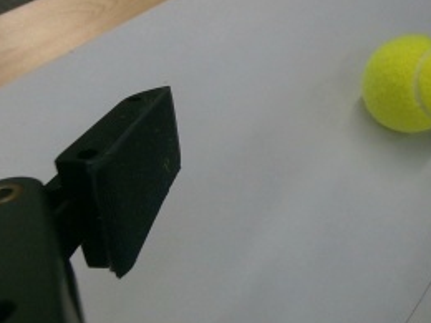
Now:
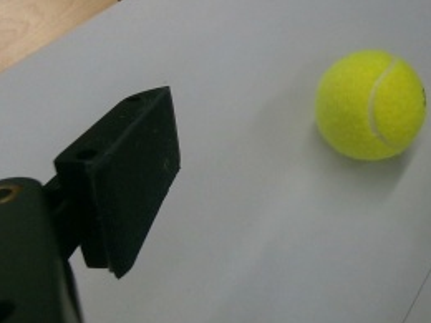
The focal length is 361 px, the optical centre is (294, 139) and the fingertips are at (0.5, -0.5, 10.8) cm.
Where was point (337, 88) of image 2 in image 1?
[386, 63]
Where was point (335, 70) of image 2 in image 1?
[383, 49]
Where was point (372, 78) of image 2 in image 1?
[417, 55]
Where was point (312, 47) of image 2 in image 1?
[355, 38]
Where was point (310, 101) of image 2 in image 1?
[354, 83]
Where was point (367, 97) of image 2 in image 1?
[413, 70]
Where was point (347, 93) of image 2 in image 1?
[395, 67]
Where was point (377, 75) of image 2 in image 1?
[422, 53]
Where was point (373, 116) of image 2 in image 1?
[418, 87]
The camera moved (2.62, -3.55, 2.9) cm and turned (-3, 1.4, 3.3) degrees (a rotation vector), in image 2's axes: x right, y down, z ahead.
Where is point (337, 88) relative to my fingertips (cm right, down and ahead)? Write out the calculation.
Same point in image 1: (386, 63)
Lens distortion: small
With the camera's turn undone = (386, 63) rotated by (3, -1.4, -3.3) degrees = (373, 39)
Disparity in y = 39 - 88 = -49 px
Pixels from centre = 39 - 139 = -100 px
Depth = (focal length · move down - pixels from centre · move ahead) / disparity = (361 · (-3.55) - (-100) · 2.9) / (-49) = (-1281.55 - (-290)) / (-49) = -991.55 / (-49) = 20.2 cm
Right of the camera = (x - centre x) · depth / focal length = (337 - 294) · 20.2 / 361 = 2.4 cm
Down from the camera = (y - centre y) · depth / focal length = (88 - 139) · 20.2 / 361 = -2.9 cm
Offset = (right, down, depth) - fingertips = (2.4, -2.9, 20.2) - (0.5, -0.5, 10.8) = (1.9, -2.4, 9.4) cm
Would the fingertips close on that exact spot? no
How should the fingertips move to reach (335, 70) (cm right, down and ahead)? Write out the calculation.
Same point in image 1: (383, 49)
Lens distortion: small
With the camera's turn undone = (383, 49) rotated by (3, -1.4, -3.3) degrees = (369, 24)
Disparity in y = 24 - 70 = -46 px
Pixels from centre = 24 - 139 = -115 px
Depth = (focal length · move down - pixels from centre · move ahead) / disparity = (361 · (-3.55) - (-115) · 2.9) / (-46) = (-1281.55 - (-333.5)) / (-46) = -948.05 / (-46) = 20.6 cm
Right of the camera = (x - centre x) · depth / focal length = (335 - 294) · 20.6 / 361 = 2.3 cm
Down from the camera = (y - centre y) · depth / focal length = (70 - 139) · 20.6 / 361 = -3.9 cm
Offset = (right, down, depth) - fingertips = (2.3, -3.9, 20.6) - (0.5, -0.5, 10.8) = (1.8, -3.4, 9.8) cm
Would the fingertips close on that exact spot? no
